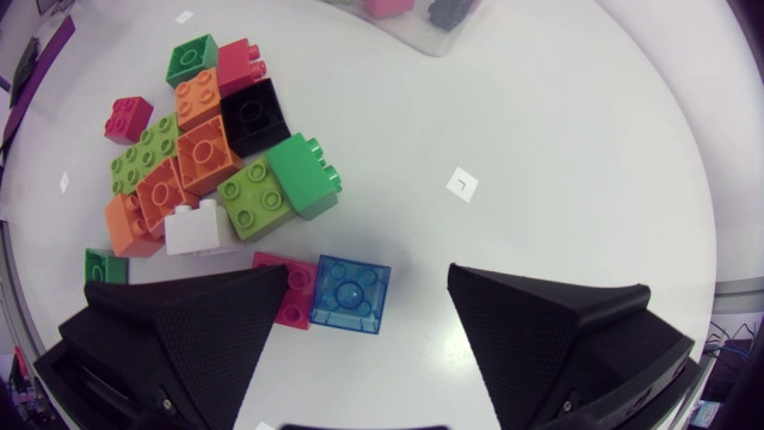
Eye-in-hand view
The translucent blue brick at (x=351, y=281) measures twenty-eight millimetres across.
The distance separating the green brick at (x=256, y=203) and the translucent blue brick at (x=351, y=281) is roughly fifty-eight millimetres.
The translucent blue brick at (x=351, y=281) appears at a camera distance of one hundred six millimetres.
